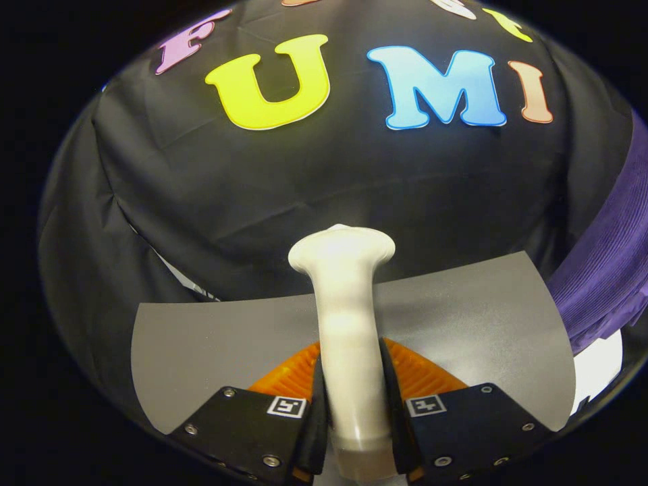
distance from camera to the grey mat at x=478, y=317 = 13.9 cm
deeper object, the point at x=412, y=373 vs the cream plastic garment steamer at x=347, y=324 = the cream plastic garment steamer at x=347, y=324
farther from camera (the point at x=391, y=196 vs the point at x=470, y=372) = the point at x=391, y=196
